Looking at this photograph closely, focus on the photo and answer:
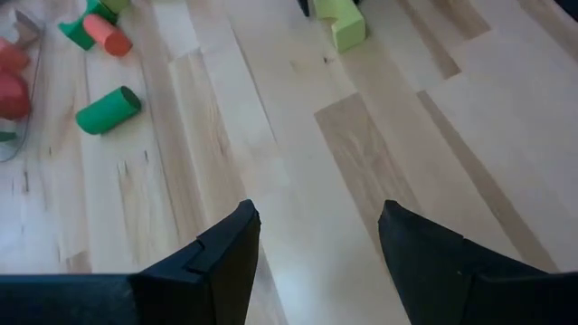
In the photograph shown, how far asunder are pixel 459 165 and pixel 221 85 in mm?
243

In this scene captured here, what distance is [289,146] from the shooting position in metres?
0.276

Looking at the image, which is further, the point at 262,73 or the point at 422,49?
the point at 262,73

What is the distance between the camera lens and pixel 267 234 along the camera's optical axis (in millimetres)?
254

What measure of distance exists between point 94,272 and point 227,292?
29.2cm

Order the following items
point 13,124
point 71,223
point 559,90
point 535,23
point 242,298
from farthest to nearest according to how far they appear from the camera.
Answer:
point 13,124 → point 71,223 → point 535,23 → point 559,90 → point 242,298

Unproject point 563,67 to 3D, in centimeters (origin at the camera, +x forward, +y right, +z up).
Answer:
(23.4, 22.2, 7.7)

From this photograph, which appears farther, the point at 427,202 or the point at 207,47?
the point at 207,47

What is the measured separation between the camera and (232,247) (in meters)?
0.071

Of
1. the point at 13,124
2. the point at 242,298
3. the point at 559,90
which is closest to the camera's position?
the point at 242,298

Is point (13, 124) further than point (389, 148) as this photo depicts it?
Yes

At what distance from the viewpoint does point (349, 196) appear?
24.7 cm

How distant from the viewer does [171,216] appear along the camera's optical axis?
0.285 m

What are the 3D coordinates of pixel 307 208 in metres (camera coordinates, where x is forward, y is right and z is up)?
(0.253, 0.016, -0.040)

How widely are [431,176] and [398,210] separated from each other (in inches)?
6.24

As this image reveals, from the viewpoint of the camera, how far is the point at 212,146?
0.977ft

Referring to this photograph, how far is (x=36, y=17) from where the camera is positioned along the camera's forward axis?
0.448 meters

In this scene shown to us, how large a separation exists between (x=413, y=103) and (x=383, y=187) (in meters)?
0.081

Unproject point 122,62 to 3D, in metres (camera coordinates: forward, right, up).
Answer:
(0.372, -0.211, 0.126)

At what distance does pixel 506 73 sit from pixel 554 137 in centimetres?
6.4

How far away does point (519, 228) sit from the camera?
8.17 inches

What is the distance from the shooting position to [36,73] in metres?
0.408

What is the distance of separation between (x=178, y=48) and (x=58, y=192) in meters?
0.216
